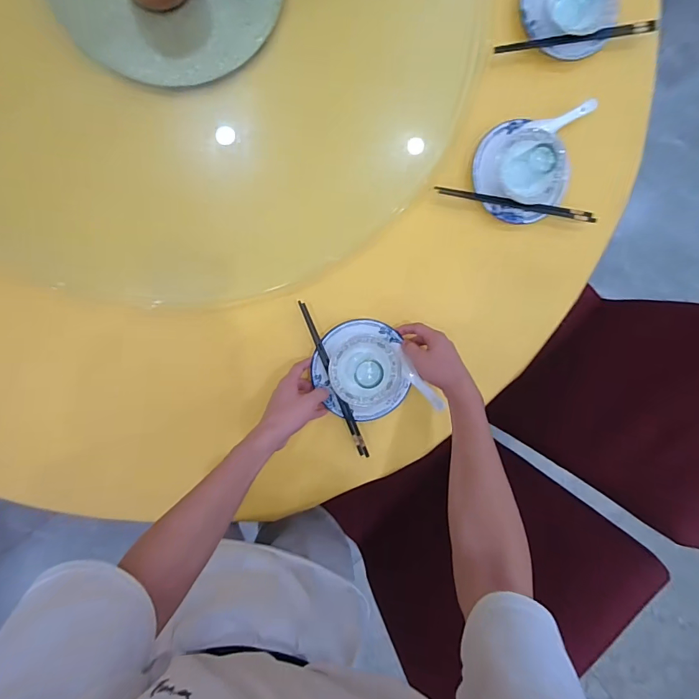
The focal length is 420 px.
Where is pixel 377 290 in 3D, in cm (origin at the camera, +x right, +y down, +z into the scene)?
(4.7, -10.4, 72.3)

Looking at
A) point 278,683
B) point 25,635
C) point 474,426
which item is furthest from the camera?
point 474,426

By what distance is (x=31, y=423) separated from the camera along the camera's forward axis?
0.754m

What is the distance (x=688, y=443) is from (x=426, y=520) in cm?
44.9

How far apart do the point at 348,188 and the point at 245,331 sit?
11.79 inches

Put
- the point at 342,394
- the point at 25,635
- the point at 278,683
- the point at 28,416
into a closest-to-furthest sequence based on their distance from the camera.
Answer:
the point at 25,635 < the point at 278,683 < the point at 342,394 < the point at 28,416

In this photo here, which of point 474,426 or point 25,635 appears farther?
point 474,426

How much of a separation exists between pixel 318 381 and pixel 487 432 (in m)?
0.271

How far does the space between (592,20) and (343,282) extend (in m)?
0.570

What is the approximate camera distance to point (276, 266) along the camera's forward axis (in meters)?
0.708

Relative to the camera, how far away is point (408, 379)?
685 millimetres

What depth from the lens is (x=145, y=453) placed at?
2.714ft

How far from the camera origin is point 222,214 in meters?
0.686

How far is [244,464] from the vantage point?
515 millimetres

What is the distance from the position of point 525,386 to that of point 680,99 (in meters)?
1.551

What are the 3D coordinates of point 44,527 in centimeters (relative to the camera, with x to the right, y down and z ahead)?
(-113.2, 65.6, 152.5)

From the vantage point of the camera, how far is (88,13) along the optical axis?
0.589 meters

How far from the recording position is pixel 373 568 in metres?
0.920

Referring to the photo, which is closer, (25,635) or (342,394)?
(25,635)

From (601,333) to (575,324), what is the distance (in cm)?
5.9

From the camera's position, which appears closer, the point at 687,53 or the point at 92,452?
the point at 92,452

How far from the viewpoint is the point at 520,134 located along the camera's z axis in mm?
666

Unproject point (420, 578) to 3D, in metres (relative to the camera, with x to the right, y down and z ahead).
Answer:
(0.129, 0.422, 0.775)
